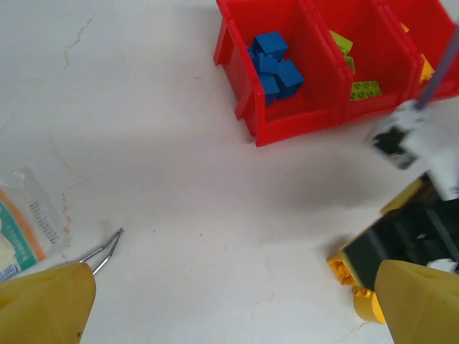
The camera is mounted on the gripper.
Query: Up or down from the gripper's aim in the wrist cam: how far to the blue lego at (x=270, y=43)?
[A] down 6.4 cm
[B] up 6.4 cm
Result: B
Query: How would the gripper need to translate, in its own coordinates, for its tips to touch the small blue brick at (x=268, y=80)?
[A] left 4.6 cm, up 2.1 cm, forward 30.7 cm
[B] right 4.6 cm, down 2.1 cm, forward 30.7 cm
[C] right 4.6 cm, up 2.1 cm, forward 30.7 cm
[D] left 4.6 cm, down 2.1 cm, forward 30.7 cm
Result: C
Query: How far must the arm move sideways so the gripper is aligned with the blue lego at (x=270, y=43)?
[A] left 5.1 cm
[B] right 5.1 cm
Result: B
